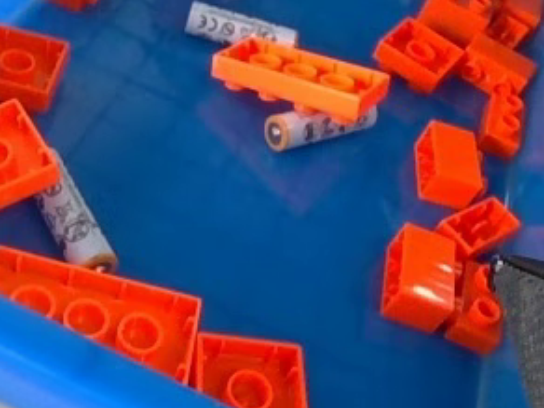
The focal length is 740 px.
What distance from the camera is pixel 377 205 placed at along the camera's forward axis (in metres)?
0.27

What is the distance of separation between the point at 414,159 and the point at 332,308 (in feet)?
0.28

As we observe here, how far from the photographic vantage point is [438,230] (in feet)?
0.84

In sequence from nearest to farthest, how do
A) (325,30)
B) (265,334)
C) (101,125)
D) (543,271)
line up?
1. (543,271)
2. (265,334)
3. (101,125)
4. (325,30)

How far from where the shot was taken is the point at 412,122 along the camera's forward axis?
0.31m

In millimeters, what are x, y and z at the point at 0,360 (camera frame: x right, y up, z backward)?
(-53, -31, -137)

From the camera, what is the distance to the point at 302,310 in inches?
9.16

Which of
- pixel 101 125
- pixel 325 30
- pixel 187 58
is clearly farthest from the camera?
pixel 325 30

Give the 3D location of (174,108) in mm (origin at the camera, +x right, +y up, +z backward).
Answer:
(-37, 35, -273)

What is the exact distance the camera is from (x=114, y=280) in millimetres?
196

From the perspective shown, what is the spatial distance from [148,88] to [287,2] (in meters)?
0.10

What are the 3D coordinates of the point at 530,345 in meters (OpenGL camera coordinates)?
(0.034, -0.019, -0.101)

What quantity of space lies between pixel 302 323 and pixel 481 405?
0.06 m

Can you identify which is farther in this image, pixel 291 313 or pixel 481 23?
pixel 481 23

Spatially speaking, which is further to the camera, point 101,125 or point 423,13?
point 423,13

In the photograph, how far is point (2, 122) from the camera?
218 mm

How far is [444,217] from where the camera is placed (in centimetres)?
27.7

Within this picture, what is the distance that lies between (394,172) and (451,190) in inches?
0.91

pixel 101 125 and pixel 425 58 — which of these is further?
pixel 425 58

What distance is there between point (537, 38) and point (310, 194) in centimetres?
16.2

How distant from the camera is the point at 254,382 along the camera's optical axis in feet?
0.64

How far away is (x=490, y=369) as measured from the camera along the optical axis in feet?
0.77
